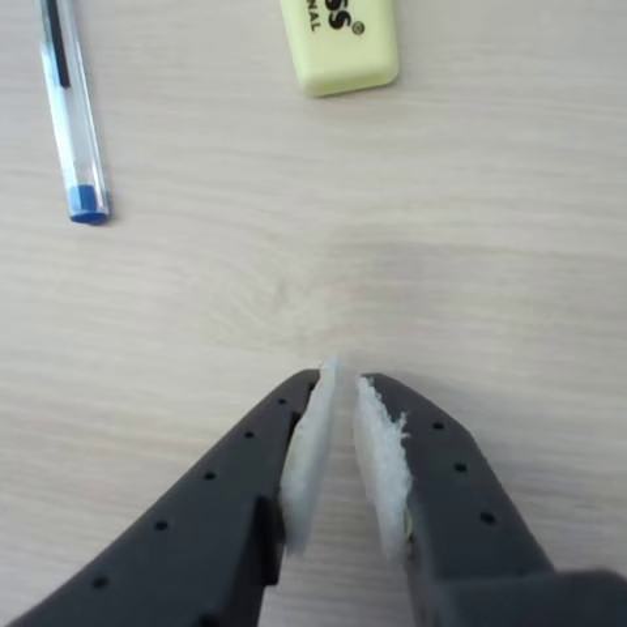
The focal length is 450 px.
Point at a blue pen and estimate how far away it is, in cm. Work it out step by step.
Pixel: (72, 111)
Endpoints: (51, 115), (92, 107)
Apparent size = sqrt((92 - 51)^2 + (115 - 107)^2) = 42 px
Actual size: about 1.3 cm
Distance from the camera = focal length * actual size / apparent size = 450 * 1.3 / 42 = 13.9 cm
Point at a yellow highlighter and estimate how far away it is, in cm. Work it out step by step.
Pixel: (341, 46)
Endpoints: (290, 49), (397, 41)
Apparent size = sqrt((397 - 290)^2 + (49 - 41)^2) = 107 px
Actual size: about 3.0 cm
Distance from the camera = focal length * actual size / apparent size = 450 * 3.0 / 107 = 12.6 cm
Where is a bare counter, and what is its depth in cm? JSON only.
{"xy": [576, 261], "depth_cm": 12.8}
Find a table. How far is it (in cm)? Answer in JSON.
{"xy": [576, 234], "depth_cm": 12.8}
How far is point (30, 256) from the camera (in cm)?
14.2
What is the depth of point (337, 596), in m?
0.129
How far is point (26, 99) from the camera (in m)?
0.143
